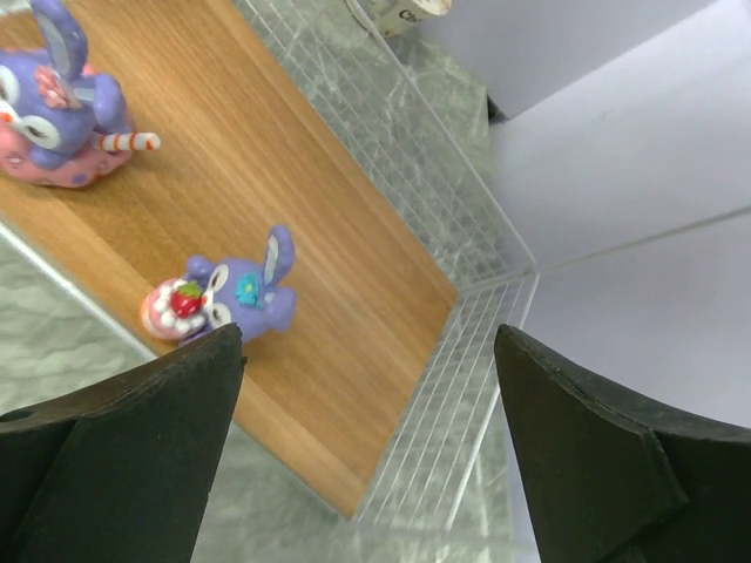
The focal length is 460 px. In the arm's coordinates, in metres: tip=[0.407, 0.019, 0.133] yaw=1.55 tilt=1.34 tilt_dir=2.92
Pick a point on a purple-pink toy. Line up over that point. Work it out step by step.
Purple-pink toy: pixel (230, 290)
Spot straight below the gripper: (229, 381)
Error right in the picture: about -0.025 m
Error up in the picture: about 0.027 m
Picture right, in the arm's axes = (cos(yaw), sin(yaw)) = (cos(1.55), sin(1.55)) = (0.021, 1.000)
Picture up, in the arm's axes = (-sin(yaw), cos(yaw)) = (-1.000, 0.021)
Move = error right * picture right + error up * picture up = -0.025 * (0.021, 1.000) + 0.027 * (-1.000, 0.021) = (-0.028, -0.024) m
Target = tip + move = (0.407, 0.019) + (-0.028, -0.024) = (0.379, -0.005) m
Distance to move = sqrt((-0.028)^2 + (-0.024)^2) = 0.037 m
Already lined up (within 0.02 m)? 0.037 >= 0.02, so no
